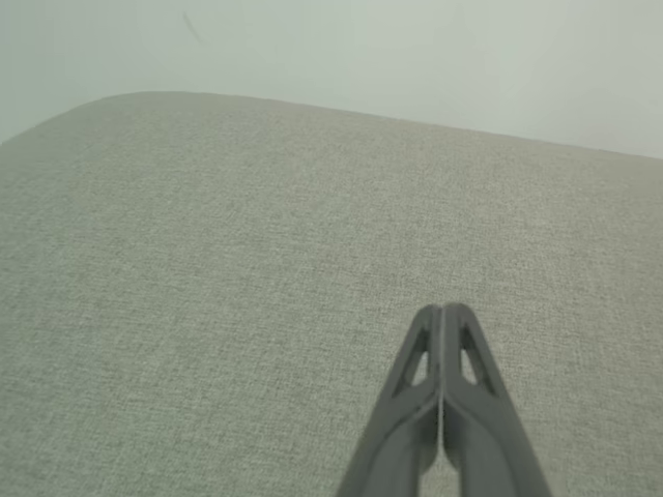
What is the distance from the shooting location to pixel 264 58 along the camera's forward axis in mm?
650

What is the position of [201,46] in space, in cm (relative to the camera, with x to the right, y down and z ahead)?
(-14.8, -23.8, 66.1)

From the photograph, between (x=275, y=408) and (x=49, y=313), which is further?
(x=49, y=313)

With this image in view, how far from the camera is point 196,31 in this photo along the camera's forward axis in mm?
655

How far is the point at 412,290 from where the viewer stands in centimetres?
24.4

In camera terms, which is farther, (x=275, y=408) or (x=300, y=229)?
(x=300, y=229)

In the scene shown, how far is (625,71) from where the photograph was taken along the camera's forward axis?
54.7cm

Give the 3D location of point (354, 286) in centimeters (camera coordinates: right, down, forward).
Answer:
(1.2, 1.8, 24.8)

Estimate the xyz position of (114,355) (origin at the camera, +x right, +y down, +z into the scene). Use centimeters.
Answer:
(-8.8, 4.5, 22.2)

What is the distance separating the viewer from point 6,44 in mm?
720

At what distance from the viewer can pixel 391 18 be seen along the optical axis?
0.591 m

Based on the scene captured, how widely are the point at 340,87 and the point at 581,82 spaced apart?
11.36 inches

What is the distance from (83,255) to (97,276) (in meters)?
0.023

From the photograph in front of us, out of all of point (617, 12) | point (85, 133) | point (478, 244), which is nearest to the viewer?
point (478, 244)

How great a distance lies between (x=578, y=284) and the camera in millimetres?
246

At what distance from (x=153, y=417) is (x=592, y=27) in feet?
1.906

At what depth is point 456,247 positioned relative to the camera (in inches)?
10.72

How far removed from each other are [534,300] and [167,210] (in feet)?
0.688

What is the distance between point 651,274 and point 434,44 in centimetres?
42.5

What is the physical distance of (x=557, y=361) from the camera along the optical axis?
205 mm

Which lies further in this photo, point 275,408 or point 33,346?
point 33,346

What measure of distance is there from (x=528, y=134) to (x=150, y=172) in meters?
0.451

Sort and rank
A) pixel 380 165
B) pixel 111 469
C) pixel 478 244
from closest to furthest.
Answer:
pixel 111 469 < pixel 478 244 < pixel 380 165
